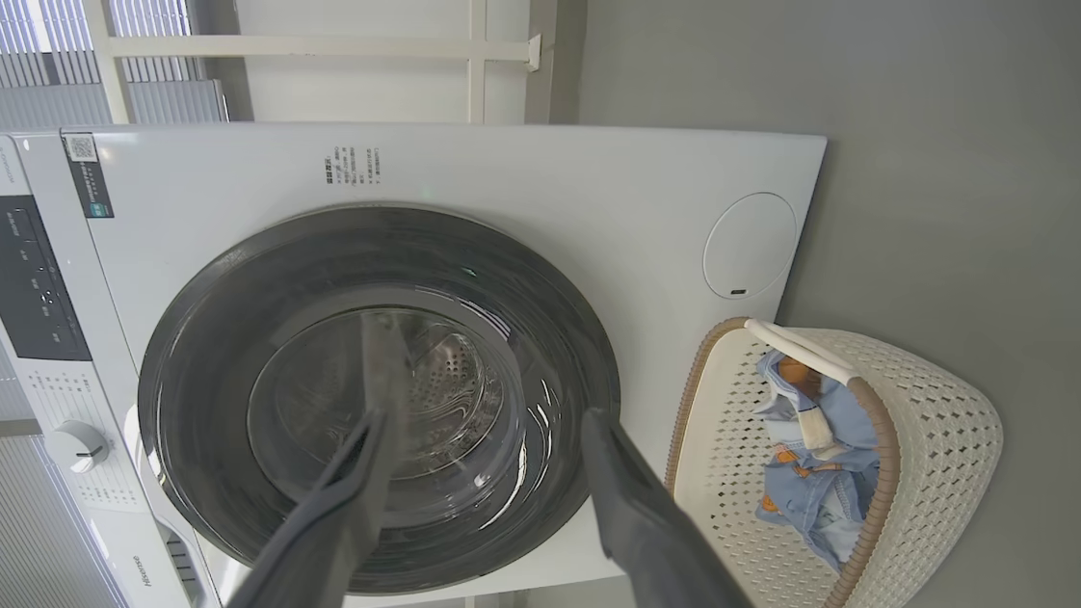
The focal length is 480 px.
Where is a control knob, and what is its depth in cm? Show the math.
Position in the image: (77, 445)
Endpoints: (61, 423), (92, 468)
Apparent size = sqrt((92 - 61)**2 + (468 - 423)**2) = 55 px
True size ~ 5.3 cm
Distance = focal length * true size / apparent size = 480 * 5.3 / 55 = 46.3 cm
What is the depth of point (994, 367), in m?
0.323
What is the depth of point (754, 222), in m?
0.453
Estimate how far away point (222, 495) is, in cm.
48.7
